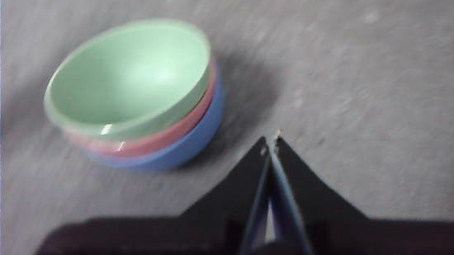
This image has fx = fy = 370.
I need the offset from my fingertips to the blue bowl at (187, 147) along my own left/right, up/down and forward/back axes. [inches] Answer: The hand-frame displacement from the fingertips to the blue bowl at (187, 147) is 3.0 in left, 4.5 in down and 7.0 in forward.
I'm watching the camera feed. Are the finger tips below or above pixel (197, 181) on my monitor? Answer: In the picture, the finger tips are above pixel (197, 181).
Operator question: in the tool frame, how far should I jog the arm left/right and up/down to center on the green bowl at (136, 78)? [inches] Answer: To line the gripper up with the green bowl at (136, 78) in its own frame, it should move 6.0 in left and 3.4 in down.
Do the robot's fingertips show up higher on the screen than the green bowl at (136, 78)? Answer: No.
